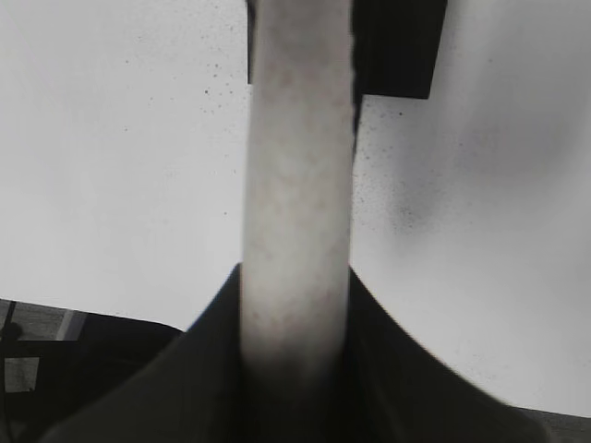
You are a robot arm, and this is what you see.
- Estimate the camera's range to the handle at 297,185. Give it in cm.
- 8.4 cm
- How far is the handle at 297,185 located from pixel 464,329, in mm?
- 215 mm
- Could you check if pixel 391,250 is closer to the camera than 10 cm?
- No
